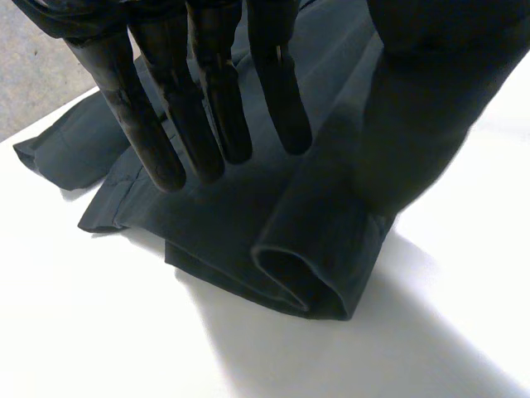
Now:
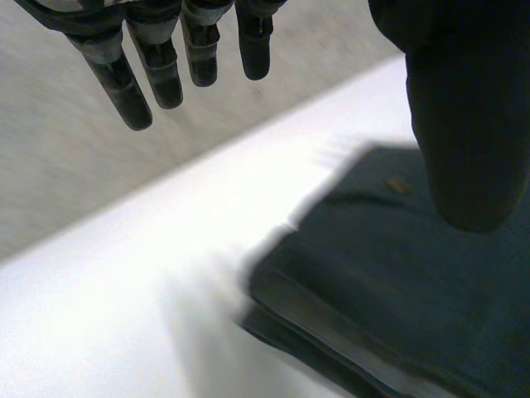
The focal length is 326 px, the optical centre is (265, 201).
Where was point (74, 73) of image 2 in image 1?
out of view
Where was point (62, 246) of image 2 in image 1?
[56, 117]
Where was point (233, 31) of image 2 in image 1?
out of view
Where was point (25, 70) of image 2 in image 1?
out of view
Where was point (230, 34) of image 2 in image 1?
out of view
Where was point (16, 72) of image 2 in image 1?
out of view
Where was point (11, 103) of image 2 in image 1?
out of view
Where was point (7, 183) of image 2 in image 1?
out of view
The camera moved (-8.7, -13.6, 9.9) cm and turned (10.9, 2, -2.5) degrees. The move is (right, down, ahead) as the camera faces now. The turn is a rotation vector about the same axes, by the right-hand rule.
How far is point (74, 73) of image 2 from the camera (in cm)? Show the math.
Same point in image 1: out of view, so can't triangulate
Depth ~ 52.3 cm
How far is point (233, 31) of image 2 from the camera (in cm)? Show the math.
Same point in image 1: out of view, so can't triangulate
Depth ~ 62.9 cm
